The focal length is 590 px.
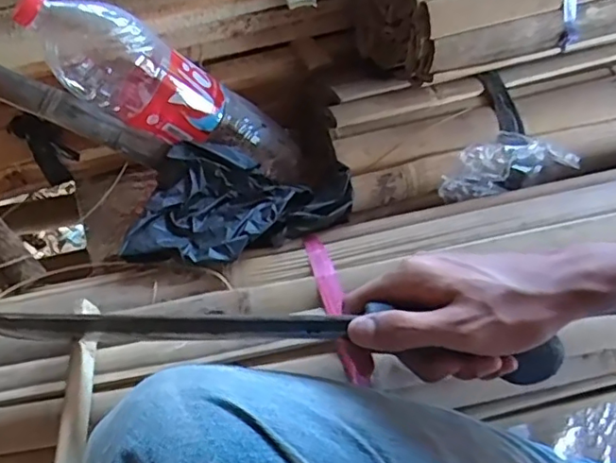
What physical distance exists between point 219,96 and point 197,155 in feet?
0.210

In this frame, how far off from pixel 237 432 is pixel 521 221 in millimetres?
317

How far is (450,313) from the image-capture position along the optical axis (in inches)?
14.14

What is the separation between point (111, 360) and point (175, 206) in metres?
0.142

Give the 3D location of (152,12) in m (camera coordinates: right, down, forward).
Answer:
(-0.146, -0.205, 0.529)

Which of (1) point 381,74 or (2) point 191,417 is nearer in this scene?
(2) point 191,417

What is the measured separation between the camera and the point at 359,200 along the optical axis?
0.554 meters

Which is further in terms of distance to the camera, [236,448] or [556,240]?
[556,240]

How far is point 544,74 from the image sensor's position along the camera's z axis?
0.602m

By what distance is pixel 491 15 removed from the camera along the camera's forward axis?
52.5 centimetres

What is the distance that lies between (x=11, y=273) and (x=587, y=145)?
551 millimetres

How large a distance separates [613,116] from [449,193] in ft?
0.594

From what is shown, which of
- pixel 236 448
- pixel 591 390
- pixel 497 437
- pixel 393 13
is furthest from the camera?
pixel 393 13

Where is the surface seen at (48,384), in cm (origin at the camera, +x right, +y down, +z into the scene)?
(-18.9, 11.1, 41.9)

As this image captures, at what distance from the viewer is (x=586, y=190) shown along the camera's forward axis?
54.3 centimetres

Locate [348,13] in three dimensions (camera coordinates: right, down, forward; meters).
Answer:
(0.042, -0.232, 0.620)

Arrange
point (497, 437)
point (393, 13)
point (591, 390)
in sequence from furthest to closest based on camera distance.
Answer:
point (393, 13) > point (591, 390) > point (497, 437)

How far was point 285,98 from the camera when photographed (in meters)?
0.659

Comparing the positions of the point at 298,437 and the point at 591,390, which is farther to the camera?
the point at 591,390

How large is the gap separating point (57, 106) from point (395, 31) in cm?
32.3

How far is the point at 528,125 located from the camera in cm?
58.6

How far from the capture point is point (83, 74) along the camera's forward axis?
512 millimetres

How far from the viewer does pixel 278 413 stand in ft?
1.113
